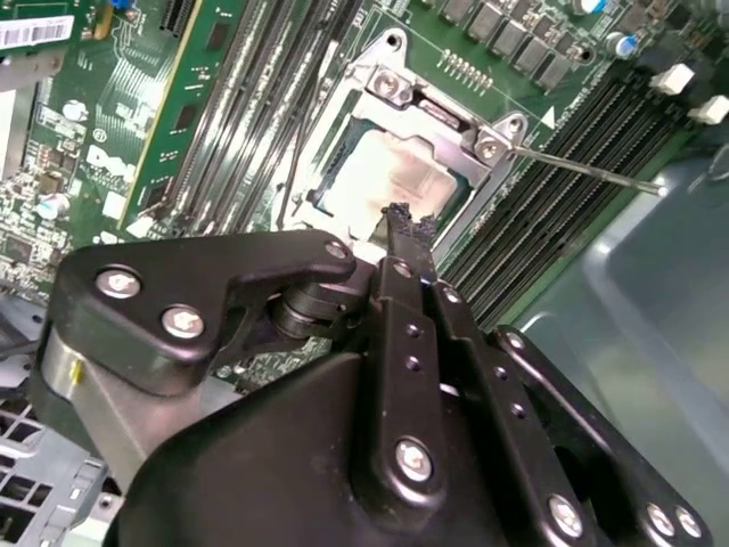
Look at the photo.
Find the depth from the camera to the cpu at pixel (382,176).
17.7 centimeters

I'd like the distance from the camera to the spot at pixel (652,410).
14.4 centimeters

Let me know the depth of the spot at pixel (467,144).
17.6 centimeters

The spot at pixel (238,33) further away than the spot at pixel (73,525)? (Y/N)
N

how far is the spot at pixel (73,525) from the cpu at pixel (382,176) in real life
18.8 centimeters

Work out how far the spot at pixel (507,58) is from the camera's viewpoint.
16.1 centimeters

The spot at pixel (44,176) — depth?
18.4 centimeters

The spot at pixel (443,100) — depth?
16.5 centimeters

